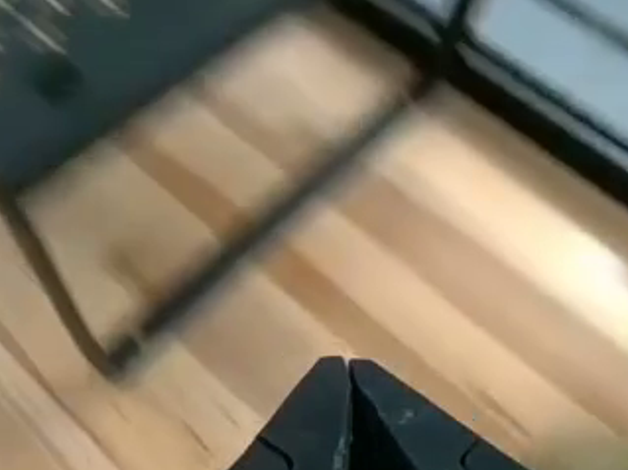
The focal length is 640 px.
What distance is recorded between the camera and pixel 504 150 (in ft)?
1.008

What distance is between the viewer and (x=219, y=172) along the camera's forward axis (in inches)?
11.18

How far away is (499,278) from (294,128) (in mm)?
113

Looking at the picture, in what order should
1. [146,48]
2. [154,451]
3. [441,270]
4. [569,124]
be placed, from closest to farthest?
1. [146,48]
2. [154,451]
3. [441,270]
4. [569,124]

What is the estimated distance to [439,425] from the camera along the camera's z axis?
7.7 cm

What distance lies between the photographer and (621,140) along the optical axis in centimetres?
30.3

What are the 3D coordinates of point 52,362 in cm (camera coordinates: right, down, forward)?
(-9.7, 4.7, 23.2)

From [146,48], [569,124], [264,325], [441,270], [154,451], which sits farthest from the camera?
[569,124]

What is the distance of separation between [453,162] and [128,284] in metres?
0.155

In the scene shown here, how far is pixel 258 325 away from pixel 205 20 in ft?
0.455

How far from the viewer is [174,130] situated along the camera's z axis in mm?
293

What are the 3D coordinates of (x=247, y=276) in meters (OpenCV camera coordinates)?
(-0.027, 0.017, 0.259)

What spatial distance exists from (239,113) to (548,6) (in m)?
0.187

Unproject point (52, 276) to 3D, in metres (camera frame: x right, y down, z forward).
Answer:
(-0.064, 0.010, 0.155)

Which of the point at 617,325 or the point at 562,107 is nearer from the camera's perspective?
the point at 617,325

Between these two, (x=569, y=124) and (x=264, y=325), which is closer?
(x=264, y=325)

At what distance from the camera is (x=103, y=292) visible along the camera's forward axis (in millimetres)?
249

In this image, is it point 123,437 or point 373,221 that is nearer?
point 123,437

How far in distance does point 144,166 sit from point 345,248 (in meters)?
0.095

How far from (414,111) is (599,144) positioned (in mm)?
86

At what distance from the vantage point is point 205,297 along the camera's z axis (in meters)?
0.252

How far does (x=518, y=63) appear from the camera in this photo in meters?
0.313

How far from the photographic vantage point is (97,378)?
0.758 ft
